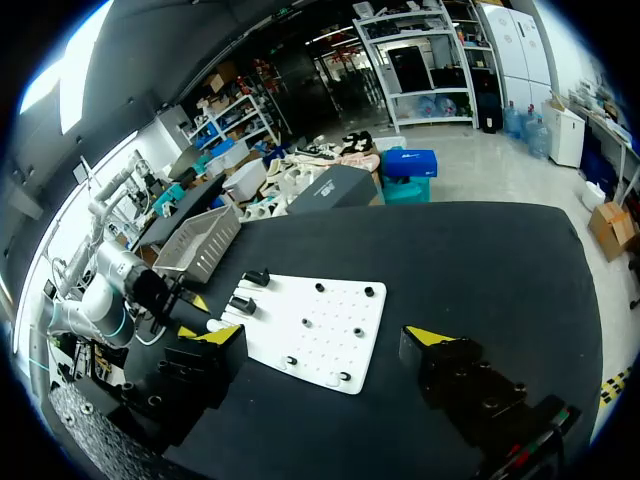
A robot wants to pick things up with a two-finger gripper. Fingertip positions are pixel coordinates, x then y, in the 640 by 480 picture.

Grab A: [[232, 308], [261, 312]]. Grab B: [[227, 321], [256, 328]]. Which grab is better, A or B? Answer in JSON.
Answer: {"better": "A", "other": "misses"}

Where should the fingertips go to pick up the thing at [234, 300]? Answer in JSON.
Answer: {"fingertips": [[242, 295], [253, 319]]}

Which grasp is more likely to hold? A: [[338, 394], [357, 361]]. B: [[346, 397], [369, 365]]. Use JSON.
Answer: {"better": "A", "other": "misses"}

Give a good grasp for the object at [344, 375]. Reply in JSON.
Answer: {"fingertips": [[339, 387], [352, 366]]}

